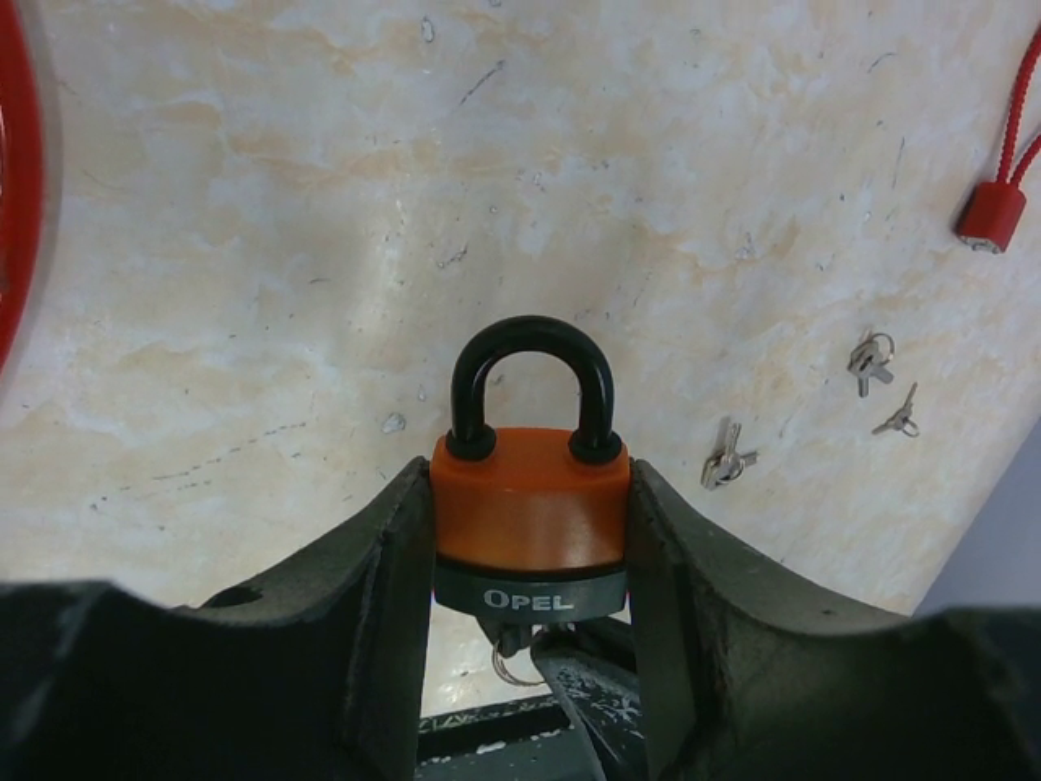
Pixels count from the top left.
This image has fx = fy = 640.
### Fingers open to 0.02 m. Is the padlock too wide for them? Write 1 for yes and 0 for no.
1

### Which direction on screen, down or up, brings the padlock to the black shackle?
up

